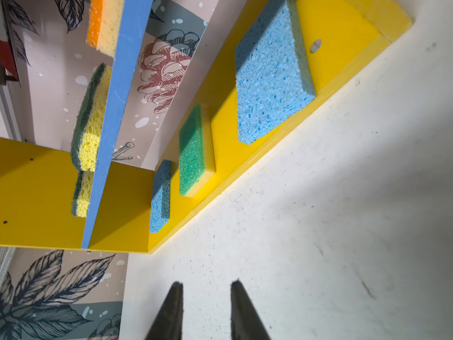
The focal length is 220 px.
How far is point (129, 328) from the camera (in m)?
0.53
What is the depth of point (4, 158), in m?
0.44
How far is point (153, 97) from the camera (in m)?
0.65
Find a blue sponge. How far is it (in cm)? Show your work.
Position in the image: (161, 184)
Endpoints: (159, 230), (163, 161)
Size in the image = √((163 − 159)² + (230 − 161)²) = 69 px
True size ≈ 12.8 cm
Distance from the camera = focal length × true size / size in the image = 220 × 12.8 / 69 = 40.8 cm
